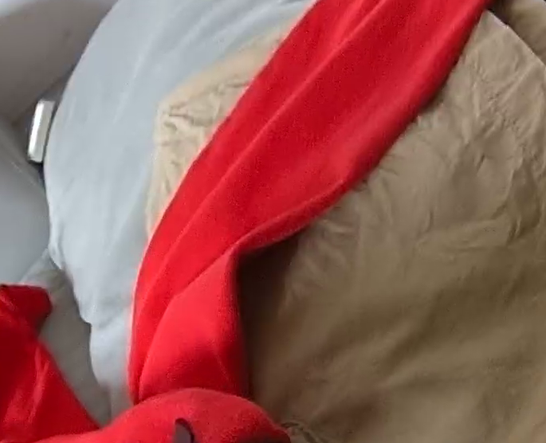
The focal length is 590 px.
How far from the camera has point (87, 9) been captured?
0.757 metres

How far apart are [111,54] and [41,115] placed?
119mm

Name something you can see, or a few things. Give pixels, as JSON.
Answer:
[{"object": "folded tan garment", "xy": [520, 243]}]

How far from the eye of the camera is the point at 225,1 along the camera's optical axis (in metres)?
0.492

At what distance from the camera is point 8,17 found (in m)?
0.707

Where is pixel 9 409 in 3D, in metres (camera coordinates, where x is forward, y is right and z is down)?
(0.443, -0.219, 0.153)

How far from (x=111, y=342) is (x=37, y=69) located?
0.518 m

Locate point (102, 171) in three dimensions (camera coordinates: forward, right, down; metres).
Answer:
(0.479, -0.140, -0.043)

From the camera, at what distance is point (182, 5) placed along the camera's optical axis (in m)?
0.531

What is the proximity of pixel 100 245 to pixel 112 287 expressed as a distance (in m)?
0.059

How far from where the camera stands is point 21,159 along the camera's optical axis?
2.102ft

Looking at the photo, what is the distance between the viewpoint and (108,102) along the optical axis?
20.66 inches

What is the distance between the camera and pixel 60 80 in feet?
2.528

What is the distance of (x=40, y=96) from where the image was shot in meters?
0.767
